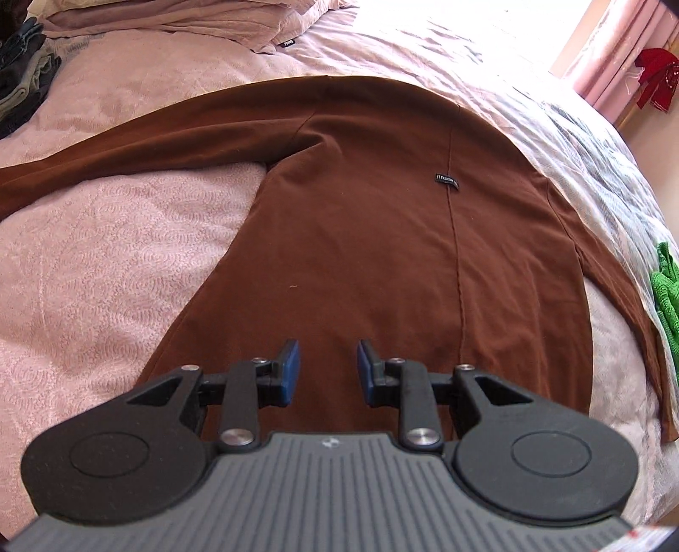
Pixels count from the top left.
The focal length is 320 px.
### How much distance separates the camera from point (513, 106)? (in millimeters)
Roughly 551mm.

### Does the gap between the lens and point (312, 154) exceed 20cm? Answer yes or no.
yes

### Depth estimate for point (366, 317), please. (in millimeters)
It's roughly 229mm from the lens.

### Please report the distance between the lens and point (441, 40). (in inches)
It's roughly 26.6in from the lens.

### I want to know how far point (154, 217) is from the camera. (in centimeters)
Its depth is about 24.9cm.

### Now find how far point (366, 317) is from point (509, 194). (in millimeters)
Best guess: 293mm.

